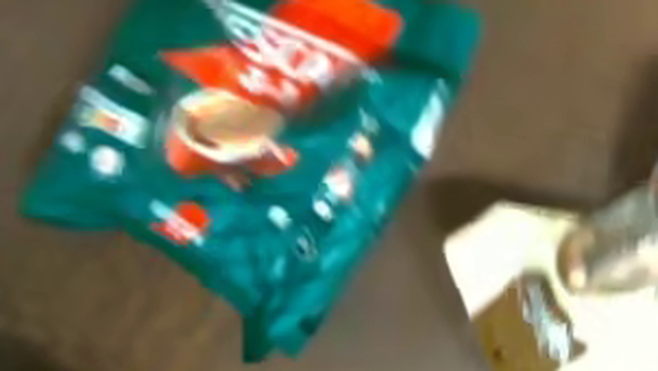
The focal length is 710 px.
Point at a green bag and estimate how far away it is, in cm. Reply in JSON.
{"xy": [253, 125], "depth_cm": 37.9}
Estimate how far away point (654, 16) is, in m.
0.444
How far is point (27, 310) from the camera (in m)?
0.468
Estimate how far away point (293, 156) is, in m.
0.375
